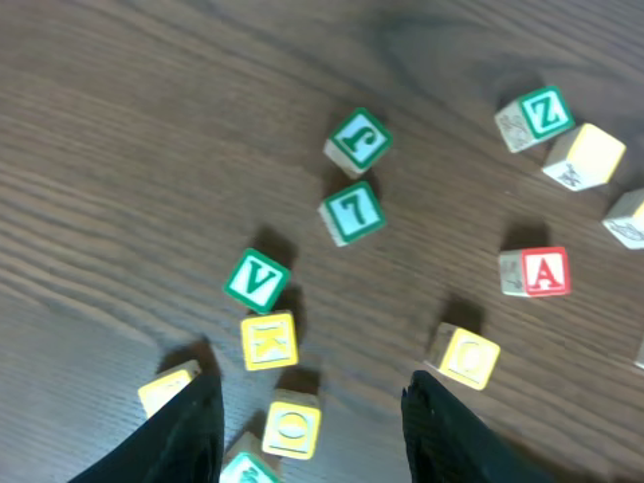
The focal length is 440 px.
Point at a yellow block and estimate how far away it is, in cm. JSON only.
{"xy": [470, 360], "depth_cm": 26.4}
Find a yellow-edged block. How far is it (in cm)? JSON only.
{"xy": [270, 346], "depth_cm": 25.6}
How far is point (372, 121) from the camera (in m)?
0.271
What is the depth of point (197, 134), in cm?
29.4
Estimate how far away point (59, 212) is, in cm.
28.4
